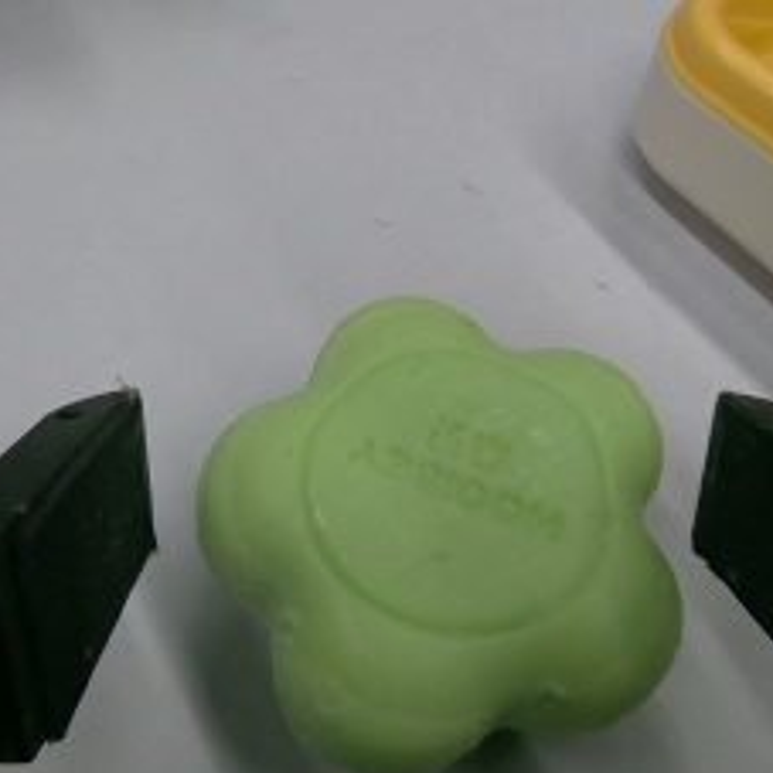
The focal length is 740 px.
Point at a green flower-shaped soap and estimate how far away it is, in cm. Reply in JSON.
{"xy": [444, 529], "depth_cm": 8.7}
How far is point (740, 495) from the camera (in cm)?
8.8
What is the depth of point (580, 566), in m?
0.09
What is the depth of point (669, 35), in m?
0.14
